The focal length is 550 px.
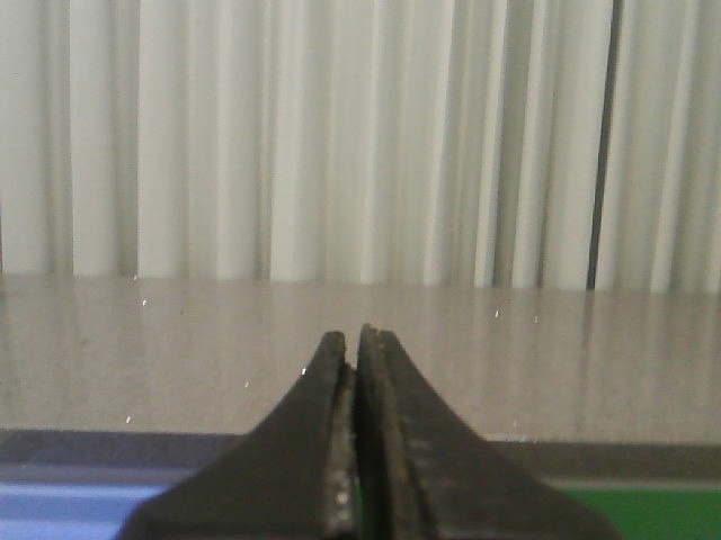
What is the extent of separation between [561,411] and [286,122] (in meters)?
0.775

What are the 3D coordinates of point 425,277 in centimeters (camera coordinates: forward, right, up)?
(119.2, 13.8, -7.0)

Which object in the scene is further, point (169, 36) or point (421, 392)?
point (169, 36)

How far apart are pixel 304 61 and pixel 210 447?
2.628ft

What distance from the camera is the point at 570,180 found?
1.178 m

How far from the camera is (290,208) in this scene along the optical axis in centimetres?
116.6

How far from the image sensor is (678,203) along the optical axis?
46.14 inches

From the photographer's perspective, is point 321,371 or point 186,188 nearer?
point 321,371

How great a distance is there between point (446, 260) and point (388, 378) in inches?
44.10

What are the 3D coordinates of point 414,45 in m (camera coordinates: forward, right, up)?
(1.137, 0.108, 0.410)

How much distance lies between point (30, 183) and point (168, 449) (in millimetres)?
860

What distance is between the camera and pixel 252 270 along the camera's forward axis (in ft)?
3.989

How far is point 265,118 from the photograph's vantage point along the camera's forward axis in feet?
3.835

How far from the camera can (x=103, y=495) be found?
54.9 cm

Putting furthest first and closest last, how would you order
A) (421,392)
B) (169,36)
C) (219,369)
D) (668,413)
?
(169,36), (219,369), (668,413), (421,392)

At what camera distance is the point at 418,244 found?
1194mm

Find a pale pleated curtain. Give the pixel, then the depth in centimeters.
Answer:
(339, 135), 116.4 centimeters

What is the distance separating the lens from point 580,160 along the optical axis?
1.163 m
